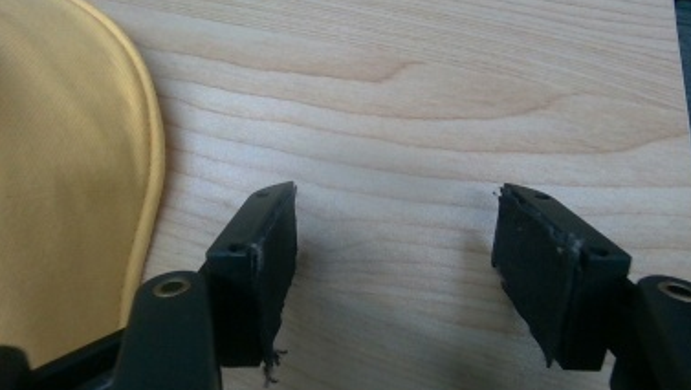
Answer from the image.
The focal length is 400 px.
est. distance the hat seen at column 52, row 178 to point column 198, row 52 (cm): 7
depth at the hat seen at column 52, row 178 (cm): 10
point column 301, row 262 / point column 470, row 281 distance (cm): 5
